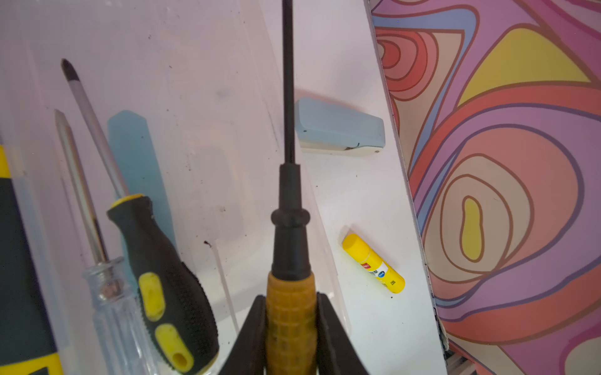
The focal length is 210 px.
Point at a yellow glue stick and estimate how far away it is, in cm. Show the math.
Pixel: (374, 262)
Opposite edges: (345, 237), (402, 290)
Apparent span = √((402 - 345)² + (290 - 237)²) = 78 px
True span ≈ 10.2 cm
Distance from the camera = focal length · true span / apparent span = 210 · 10.2 / 78 = 27.5 cm
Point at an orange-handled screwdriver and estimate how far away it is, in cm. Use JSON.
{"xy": [290, 227], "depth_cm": 8.1}
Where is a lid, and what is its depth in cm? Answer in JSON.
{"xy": [201, 97], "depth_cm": 24.2}
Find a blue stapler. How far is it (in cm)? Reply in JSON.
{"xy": [338, 128], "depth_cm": 23.7}
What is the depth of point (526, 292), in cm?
27.4
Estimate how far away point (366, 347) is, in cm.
27.8
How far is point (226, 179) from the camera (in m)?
0.240
